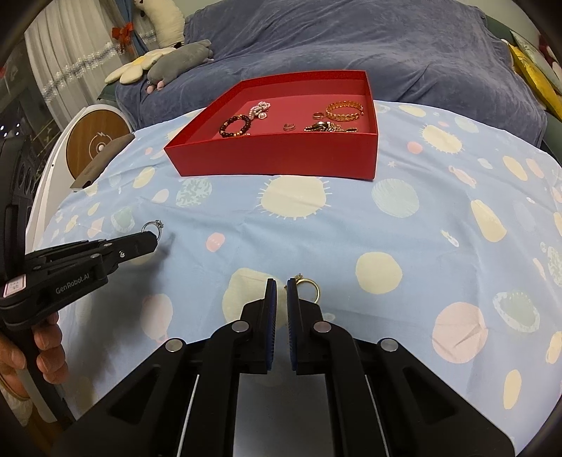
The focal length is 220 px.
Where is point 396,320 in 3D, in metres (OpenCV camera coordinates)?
(0.075, 0.059, 0.117)

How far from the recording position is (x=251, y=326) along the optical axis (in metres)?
0.079

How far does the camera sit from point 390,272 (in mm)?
138

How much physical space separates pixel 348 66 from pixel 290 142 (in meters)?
0.653

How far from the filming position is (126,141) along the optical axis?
1.429 feet

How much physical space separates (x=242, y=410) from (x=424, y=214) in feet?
0.669

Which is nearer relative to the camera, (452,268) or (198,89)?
(452,268)

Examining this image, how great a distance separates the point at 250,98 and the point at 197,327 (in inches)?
16.06

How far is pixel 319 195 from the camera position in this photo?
19.1 cm

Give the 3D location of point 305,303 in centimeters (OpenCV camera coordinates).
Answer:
(1.1, 3.5, 9.7)

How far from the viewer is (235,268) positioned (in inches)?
6.50

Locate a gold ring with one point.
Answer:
[309,287]

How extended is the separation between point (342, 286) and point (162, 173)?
0.287m

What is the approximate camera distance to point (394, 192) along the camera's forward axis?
0.587ft

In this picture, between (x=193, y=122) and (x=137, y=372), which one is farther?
(x=193, y=122)

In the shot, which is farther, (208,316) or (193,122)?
(193,122)

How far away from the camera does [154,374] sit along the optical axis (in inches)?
1.96

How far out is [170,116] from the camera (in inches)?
34.70
